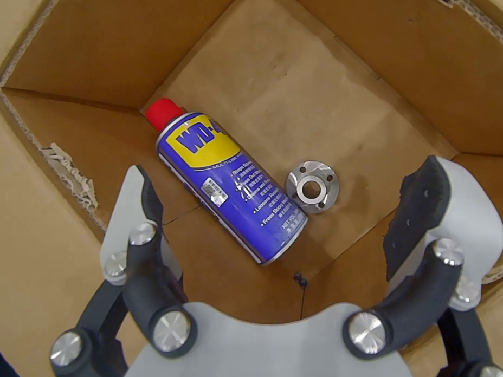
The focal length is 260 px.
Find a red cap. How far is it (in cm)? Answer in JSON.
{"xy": [164, 114], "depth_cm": 25.9}
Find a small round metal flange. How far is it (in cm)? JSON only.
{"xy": [313, 190], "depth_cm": 27.2}
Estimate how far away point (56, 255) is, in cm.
15.3
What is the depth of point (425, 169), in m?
0.090
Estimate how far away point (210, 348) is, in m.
0.055
